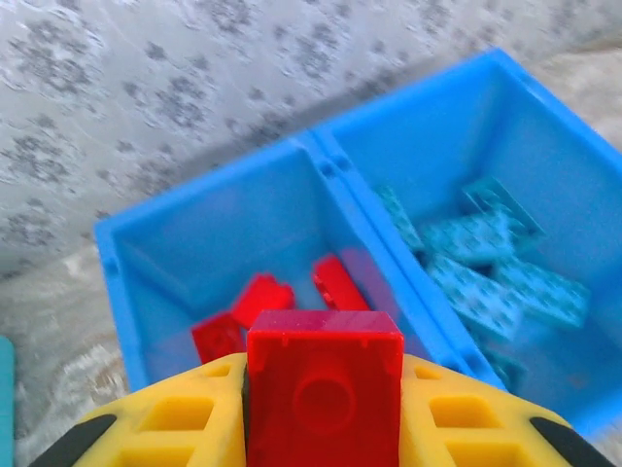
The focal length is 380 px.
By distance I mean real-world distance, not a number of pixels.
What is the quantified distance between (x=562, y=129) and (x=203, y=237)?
0.252 metres

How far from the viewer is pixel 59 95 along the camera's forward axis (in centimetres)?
25.3

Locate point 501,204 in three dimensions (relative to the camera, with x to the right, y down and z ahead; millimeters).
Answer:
(154, -24, 315)

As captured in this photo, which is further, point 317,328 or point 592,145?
point 592,145

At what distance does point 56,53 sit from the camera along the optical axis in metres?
0.232

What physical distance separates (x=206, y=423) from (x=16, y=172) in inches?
12.42

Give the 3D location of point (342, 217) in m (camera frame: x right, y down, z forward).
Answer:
(0.016, -0.010, 0.231)

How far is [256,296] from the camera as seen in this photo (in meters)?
0.287

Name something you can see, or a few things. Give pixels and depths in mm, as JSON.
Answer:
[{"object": "red lego", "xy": [325, 390], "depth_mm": 78}]

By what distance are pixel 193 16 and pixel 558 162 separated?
10.34 inches

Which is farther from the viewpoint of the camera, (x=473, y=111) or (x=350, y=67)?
(x=350, y=67)

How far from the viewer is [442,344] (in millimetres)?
184

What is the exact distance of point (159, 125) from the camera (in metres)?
0.306

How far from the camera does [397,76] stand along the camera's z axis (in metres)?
0.373

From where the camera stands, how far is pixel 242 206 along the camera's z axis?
0.884ft

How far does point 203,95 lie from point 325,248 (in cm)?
15.9

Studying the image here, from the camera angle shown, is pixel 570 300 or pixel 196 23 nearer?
pixel 196 23

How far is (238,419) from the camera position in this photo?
0.068 meters
